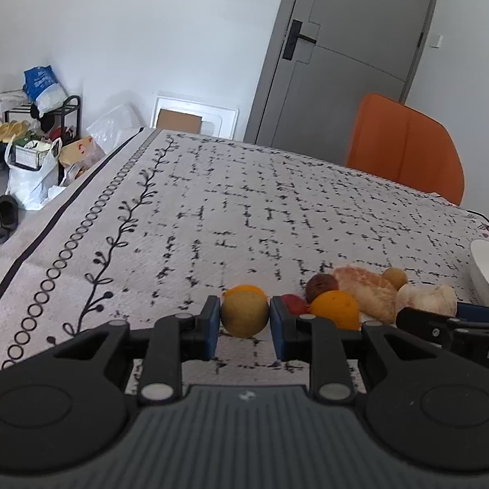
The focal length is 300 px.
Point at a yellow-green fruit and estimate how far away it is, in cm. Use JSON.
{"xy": [244, 313], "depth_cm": 14.4}
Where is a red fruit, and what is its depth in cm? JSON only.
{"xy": [295, 302], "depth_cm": 19.2}
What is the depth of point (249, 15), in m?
1.29
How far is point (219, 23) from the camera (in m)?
1.31
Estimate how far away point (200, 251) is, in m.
0.23
